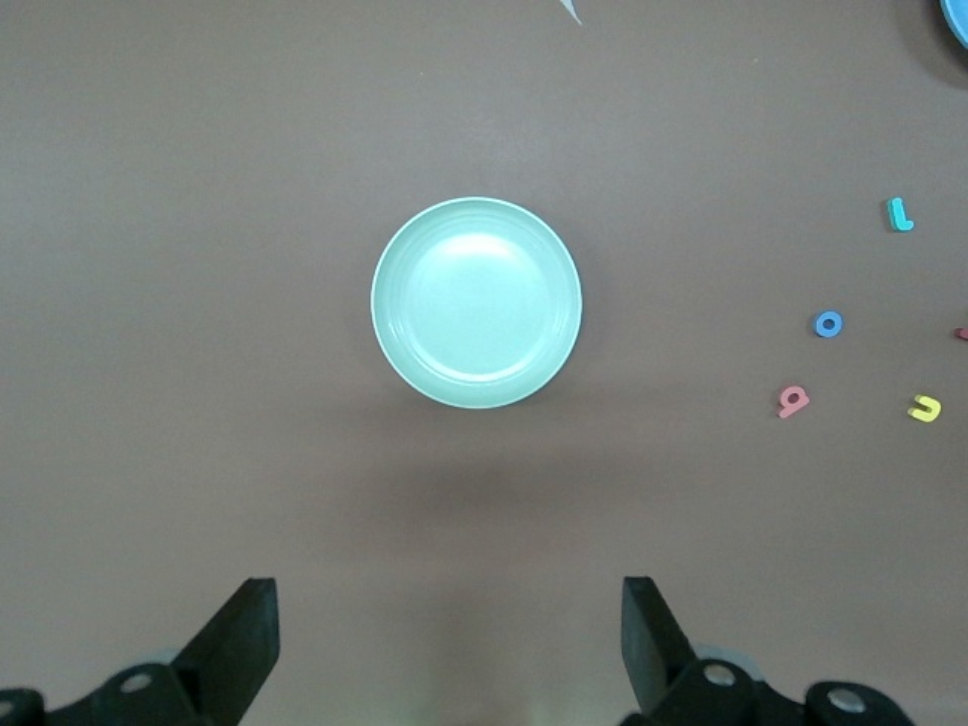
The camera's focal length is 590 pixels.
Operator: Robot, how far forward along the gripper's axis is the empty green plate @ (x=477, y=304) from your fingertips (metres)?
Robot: roughly 0.41 m
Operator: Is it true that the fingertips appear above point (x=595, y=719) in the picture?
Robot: yes
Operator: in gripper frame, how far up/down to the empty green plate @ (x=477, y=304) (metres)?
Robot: up by 0.09 m
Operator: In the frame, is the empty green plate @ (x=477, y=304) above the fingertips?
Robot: yes
